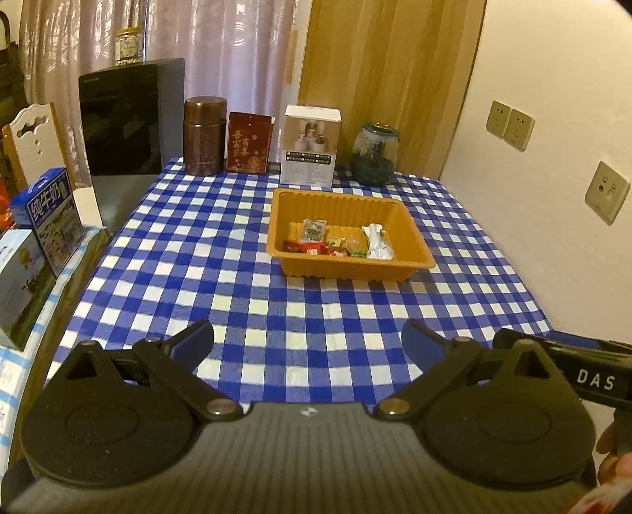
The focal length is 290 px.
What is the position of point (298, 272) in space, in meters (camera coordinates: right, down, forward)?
(-0.015, 0.036, 0.481)

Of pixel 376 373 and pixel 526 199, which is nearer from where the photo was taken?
pixel 376 373

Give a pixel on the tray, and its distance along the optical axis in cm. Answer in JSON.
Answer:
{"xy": [411, 222], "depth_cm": 55.4}

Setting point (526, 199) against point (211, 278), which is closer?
point (211, 278)

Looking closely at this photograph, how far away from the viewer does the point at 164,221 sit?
552 millimetres

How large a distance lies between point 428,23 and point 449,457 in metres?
0.94

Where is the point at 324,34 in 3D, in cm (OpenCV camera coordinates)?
(4.4, -56.6, 62.3)

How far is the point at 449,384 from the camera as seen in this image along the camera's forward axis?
0.07 metres

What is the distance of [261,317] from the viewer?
1.357ft

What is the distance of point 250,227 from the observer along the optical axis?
57.9 centimetres

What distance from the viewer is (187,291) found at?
0.42 m

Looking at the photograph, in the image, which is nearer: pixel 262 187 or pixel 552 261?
pixel 552 261

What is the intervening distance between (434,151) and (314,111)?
445 millimetres

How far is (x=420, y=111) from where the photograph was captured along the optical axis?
0.78 meters

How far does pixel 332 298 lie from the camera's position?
0.46 m

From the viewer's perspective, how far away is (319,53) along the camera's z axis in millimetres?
658

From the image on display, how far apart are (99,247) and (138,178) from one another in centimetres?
31.1

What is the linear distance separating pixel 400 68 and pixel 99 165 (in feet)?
3.44
